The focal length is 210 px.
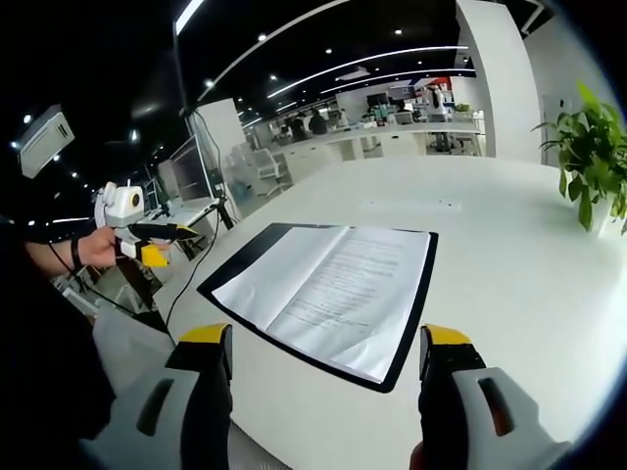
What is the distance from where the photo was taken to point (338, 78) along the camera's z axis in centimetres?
440.6

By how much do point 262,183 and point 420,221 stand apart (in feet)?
11.57

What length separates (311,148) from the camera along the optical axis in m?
2.63

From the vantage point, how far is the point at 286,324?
28.2cm

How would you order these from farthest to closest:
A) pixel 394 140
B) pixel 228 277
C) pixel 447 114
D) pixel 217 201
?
pixel 447 114, pixel 394 140, pixel 217 201, pixel 228 277

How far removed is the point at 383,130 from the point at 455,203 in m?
2.30

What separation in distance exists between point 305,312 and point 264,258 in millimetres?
223

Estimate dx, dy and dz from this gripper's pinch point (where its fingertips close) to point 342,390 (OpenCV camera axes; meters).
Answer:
(0.020, 0.110, 0.064)

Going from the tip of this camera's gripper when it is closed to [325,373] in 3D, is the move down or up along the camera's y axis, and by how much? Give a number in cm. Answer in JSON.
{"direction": "down", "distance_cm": 10.2}

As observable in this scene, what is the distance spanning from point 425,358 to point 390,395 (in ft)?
0.51

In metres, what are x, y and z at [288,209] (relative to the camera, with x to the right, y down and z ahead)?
(-0.116, -0.107, 0.722)

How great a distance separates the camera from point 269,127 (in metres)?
4.69

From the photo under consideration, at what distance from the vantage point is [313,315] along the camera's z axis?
28.5 cm

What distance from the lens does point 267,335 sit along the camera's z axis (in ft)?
0.94

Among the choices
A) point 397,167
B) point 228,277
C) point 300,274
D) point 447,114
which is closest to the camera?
point 300,274

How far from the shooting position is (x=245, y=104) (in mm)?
4105

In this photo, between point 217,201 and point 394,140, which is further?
point 394,140

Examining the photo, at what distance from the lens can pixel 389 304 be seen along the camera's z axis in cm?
26.4

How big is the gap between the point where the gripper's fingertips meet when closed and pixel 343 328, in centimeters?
14.0

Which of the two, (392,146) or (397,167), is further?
(392,146)

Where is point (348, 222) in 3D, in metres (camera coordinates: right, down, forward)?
(0.068, -0.041, 0.515)

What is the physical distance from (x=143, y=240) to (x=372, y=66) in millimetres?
6028

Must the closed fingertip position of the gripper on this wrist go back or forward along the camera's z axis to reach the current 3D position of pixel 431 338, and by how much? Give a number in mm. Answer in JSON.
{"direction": "back", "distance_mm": 50}

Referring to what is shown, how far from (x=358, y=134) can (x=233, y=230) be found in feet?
7.98

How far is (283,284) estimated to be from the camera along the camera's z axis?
1.215 feet

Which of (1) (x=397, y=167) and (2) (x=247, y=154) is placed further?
(2) (x=247, y=154)

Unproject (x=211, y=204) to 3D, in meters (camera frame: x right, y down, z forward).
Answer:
(-0.363, -0.116, 0.607)
